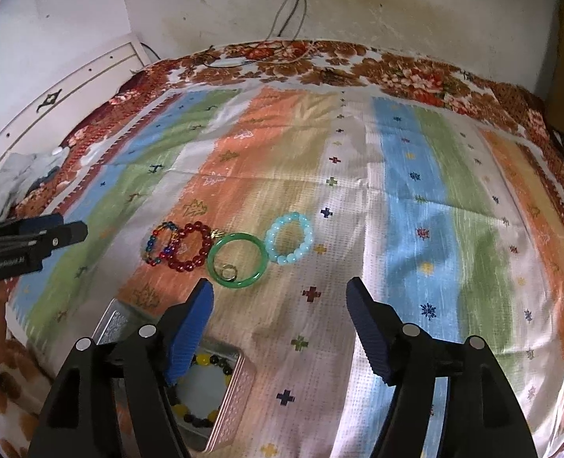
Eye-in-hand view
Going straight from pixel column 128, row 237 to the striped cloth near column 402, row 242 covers 39.1 centimeters.
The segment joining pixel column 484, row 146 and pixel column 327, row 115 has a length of 42.6 centimeters.
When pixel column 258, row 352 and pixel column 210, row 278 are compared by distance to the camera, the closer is pixel column 258, row 352.
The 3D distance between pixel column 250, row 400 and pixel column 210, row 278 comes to 14.6 centimeters.
